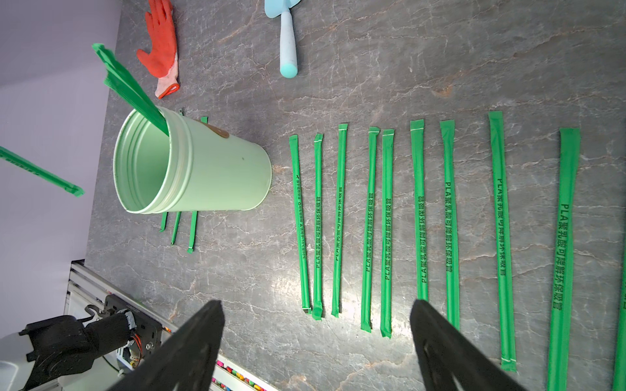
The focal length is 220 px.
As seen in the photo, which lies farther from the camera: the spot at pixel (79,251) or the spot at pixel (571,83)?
The spot at pixel (79,251)
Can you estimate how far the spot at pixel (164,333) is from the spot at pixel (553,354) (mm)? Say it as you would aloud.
Five hundred seventy-one millimetres
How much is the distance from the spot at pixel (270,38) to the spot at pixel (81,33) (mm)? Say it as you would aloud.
Five hundred sixty-three millimetres
